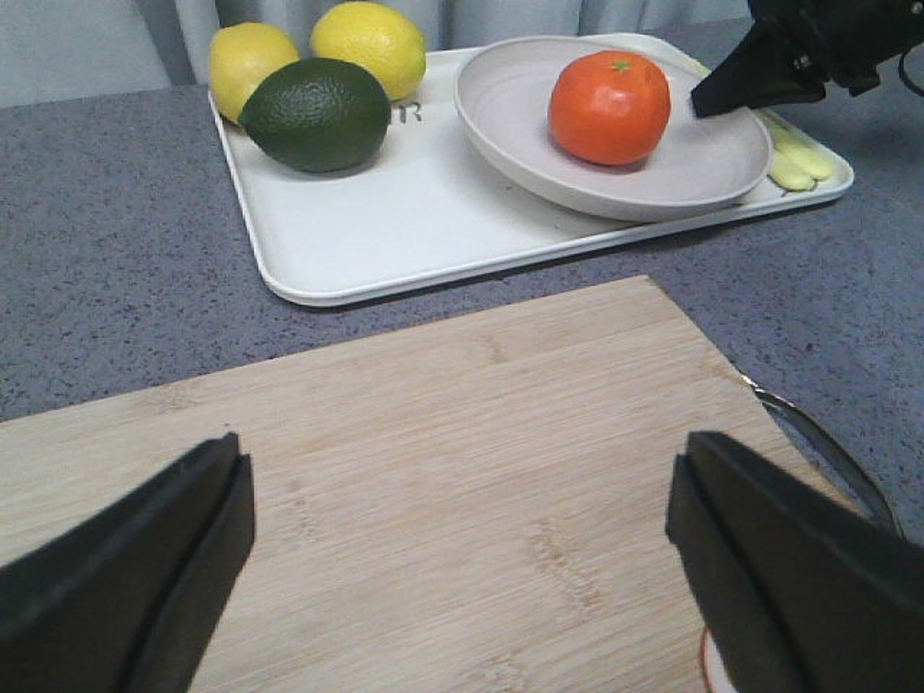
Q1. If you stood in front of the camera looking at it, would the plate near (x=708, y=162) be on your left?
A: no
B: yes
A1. B

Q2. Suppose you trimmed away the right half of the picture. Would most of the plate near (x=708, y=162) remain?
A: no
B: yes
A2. A

